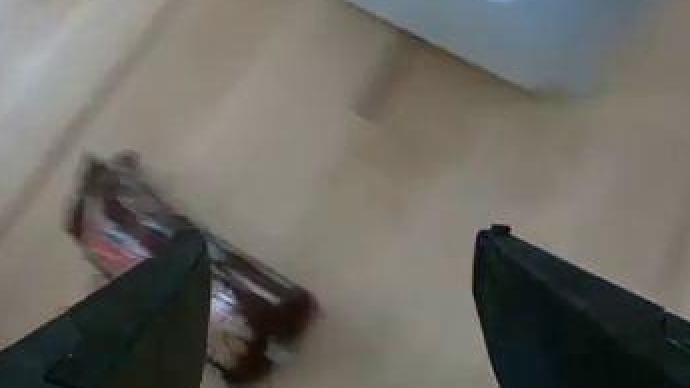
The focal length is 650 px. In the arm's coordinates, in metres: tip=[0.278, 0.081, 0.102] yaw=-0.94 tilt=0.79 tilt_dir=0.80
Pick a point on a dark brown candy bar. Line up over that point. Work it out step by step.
Dark brown candy bar: pixel (123, 219)
Spot straight below the gripper: (375, 345)
Gap right in the picture: about -0.084 m
Gap up in the picture: about 0.041 m
Picture right, in the arm's axes = (cos(yaw), sin(yaw)) = (cos(-0.94), sin(-0.94)) = (0.590, -0.808)
Picture up, in the arm's axes = (-sin(yaw), cos(yaw)) = (0.808, 0.590)
Move = gap right * picture right + gap up * picture up = -0.084 * (0.590, -0.808) + 0.041 * (0.808, 0.590) = (-0.016, 0.092) m
New position = tip + move = (0.278, 0.081) + (-0.016, 0.092) = (0.262, 0.173) m
Length of the move = sqrt((-0.016)^2 + 0.092^2) = 0.093 m
Lined up to begin with (within 0.02 m)? 0.093 >= 0.02, so no
